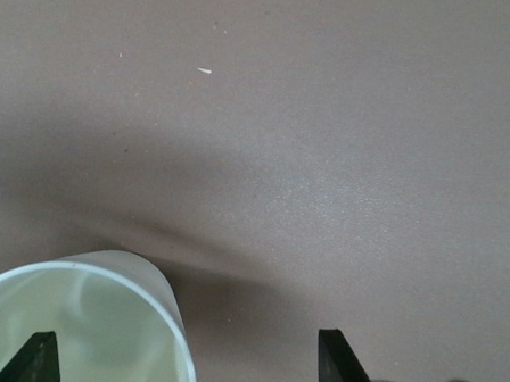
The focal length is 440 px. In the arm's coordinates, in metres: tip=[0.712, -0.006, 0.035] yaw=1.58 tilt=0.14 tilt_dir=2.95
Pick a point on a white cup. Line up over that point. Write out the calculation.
White cup: at (108, 307)
Where the gripper would land: (187, 335)
Gap right in the image ~ -0.037 m
Gap up in the image ~ 0.001 m
Image right, in the arm's axes = (cos(yaw), sin(yaw)) = (cos(1.58), sin(1.58)) = (-0.009, 1.000)
Image up, in the arm's axes = (-sin(yaw), cos(yaw)) = (-1.000, -0.009)
Move = gap right * image right + gap up * image up = -0.037 * (-0.009, 1.000) + 0.001 * (-1.000, -0.009) = (-0.001, -0.037) m
Goal = tip + move = (0.712, -0.006) + (-0.001, -0.037) = (0.711, -0.043) m
Length of the move = sqrt((-0.001)**2 + (-0.037)**2) = 0.037 m
Already lined up (within 0.02 m)? 0.037 >= 0.02, so no
